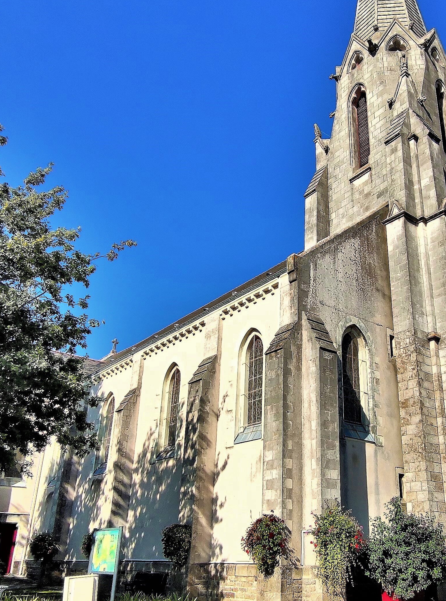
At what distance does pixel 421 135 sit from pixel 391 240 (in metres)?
5.54

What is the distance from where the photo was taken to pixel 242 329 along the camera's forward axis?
20028 millimetres

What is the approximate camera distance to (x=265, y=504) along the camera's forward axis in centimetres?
1514

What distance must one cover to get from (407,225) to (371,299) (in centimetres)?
349

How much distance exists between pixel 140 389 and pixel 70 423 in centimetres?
912

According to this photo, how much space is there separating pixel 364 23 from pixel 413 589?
28.7m

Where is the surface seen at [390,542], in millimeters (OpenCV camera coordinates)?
(4472, 6405, 14212)

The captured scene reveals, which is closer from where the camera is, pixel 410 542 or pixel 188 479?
pixel 410 542

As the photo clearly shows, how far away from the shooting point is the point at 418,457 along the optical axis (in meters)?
16.6

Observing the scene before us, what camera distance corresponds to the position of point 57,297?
595 inches

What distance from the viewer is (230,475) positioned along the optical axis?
18042 millimetres

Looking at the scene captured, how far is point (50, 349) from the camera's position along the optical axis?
14860mm

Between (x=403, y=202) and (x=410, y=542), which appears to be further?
(x=403, y=202)

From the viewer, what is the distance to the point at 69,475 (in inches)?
1194

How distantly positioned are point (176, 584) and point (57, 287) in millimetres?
10575

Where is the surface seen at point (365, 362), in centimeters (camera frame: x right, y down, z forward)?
(488, 212, 1834)

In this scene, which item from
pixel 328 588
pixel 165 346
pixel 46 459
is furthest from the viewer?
pixel 46 459

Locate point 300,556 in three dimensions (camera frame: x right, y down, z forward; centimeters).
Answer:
(208, 671, 1437)

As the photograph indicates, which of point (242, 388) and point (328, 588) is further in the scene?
point (242, 388)

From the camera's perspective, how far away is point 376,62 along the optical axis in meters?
27.7

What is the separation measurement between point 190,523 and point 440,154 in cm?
1770

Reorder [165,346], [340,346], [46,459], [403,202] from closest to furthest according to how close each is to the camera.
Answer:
[340,346] → [403,202] → [165,346] → [46,459]

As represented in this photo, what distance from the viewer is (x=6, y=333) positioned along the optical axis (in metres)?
13.8
